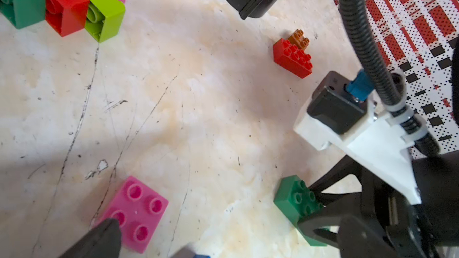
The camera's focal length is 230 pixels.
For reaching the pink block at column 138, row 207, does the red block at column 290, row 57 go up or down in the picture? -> Down
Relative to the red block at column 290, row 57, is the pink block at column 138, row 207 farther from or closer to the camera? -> Closer
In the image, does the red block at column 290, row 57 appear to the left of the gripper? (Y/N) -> N
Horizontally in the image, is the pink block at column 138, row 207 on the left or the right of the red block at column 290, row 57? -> Left
